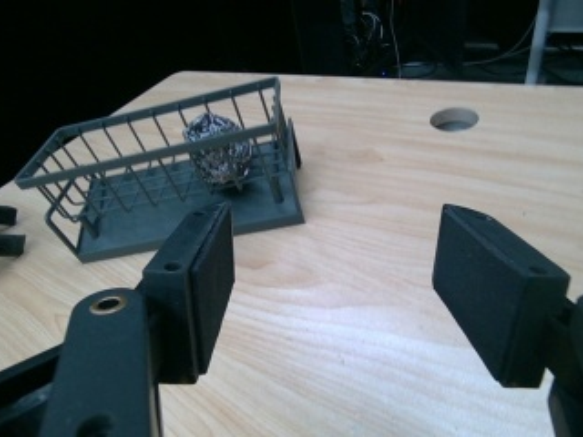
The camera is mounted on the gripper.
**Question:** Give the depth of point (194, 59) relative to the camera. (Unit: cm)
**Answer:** 139.9

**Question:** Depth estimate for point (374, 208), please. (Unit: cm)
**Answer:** 35.1

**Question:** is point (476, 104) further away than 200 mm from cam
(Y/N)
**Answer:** Y

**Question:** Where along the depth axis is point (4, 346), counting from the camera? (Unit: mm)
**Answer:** 343

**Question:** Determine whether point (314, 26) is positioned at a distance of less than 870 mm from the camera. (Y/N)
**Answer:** N

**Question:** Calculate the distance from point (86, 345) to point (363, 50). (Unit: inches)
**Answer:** 74.2

